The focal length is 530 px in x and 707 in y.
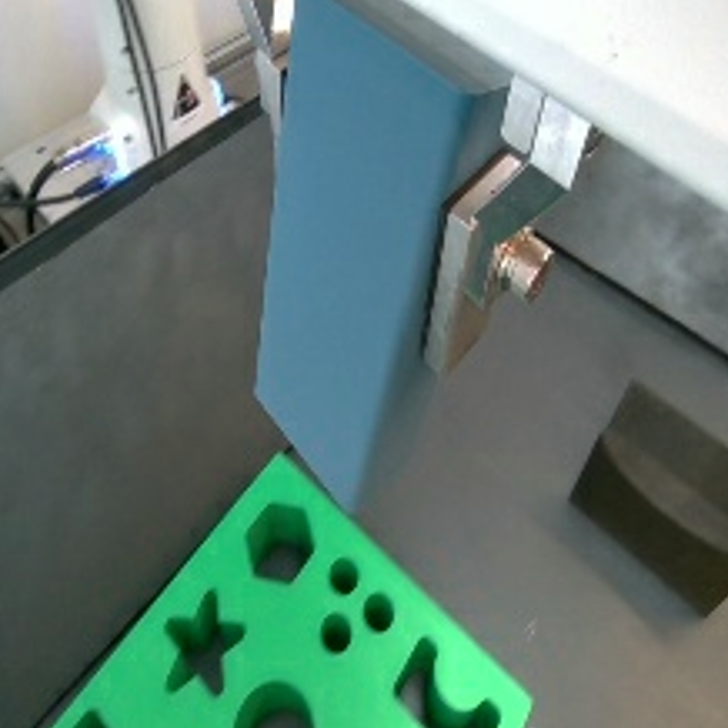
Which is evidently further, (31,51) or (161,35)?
(31,51)

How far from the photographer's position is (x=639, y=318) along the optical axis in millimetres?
591

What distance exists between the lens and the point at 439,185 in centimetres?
10.6

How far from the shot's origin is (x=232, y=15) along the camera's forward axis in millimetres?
972

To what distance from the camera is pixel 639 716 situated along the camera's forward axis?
38.3 cm

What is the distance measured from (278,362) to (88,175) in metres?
0.574

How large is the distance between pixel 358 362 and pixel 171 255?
334mm

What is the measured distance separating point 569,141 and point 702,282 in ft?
1.873

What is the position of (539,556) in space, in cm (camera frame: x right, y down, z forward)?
(14.7, 12.1, 44.4)

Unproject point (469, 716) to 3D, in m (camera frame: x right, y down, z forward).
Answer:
(0.070, 0.175, 0.346)

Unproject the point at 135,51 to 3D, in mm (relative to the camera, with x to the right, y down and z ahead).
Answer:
(-236, -242, 527)

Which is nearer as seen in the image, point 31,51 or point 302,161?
point 302,161

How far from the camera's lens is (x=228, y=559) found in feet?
1.245

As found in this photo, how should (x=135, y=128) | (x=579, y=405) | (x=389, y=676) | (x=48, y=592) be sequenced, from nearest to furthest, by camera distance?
(x=389, y=676)
(x=48, y=592)
(x=579, y=405)
(x=135, y=128)

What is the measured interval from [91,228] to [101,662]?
250mm

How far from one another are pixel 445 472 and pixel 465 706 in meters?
0.173

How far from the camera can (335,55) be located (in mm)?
114

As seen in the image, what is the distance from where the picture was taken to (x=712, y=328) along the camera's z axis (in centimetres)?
56.0

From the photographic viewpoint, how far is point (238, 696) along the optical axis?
33.3cm

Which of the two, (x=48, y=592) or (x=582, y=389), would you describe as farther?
(x=582, y=389)

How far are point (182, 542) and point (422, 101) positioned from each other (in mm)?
389

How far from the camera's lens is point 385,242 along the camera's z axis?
0.392 feet

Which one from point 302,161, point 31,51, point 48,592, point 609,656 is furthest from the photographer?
point 31,51
